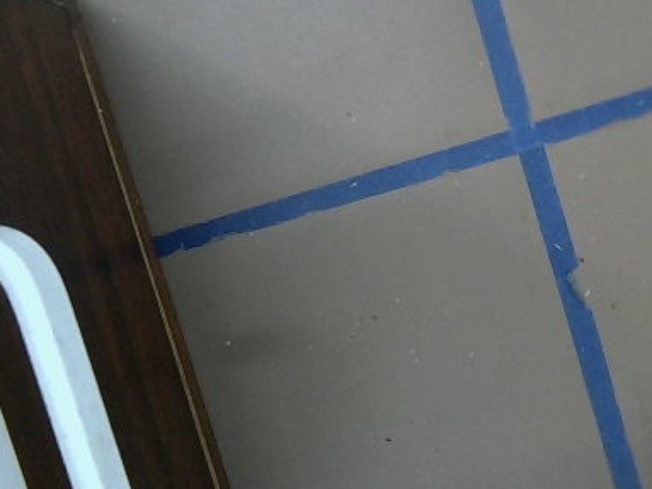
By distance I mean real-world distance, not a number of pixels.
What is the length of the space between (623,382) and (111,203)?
0.212 m

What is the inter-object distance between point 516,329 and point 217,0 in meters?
0.178

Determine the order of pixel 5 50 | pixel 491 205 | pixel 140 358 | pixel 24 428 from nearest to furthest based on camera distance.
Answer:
pixel 24 428, pixel 5 50, pixel 140 358, pixel 491 205

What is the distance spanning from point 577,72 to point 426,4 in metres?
0.063

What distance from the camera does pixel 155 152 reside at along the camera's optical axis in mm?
329

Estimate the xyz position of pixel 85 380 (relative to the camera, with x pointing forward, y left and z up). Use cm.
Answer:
(17.6, 5.4, -3.1)

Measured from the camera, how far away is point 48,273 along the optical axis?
17.4 centimetres

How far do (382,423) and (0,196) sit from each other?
0.181 m

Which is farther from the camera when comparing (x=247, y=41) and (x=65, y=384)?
(x=247, y=41)

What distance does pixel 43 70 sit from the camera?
0.917 feet

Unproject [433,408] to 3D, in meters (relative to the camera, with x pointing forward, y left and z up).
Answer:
(0.328, -0.044, -0.067)

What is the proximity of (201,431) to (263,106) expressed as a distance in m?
0.138

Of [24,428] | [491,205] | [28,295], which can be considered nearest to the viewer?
[28,295]

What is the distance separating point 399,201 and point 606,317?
9.2 centimetres

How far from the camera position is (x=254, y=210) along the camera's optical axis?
1.073 ft

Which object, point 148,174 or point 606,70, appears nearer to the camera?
point 606,70

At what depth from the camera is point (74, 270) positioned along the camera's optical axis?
0.261 meters

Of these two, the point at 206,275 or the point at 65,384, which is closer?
the point at 65,384

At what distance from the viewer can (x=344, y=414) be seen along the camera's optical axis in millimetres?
334

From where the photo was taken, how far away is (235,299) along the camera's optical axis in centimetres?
33.3

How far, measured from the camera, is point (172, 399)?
31.2 centimetres

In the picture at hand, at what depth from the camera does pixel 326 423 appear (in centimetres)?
33.5

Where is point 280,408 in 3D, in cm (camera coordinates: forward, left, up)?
(33.7, 2.0, -7.0)
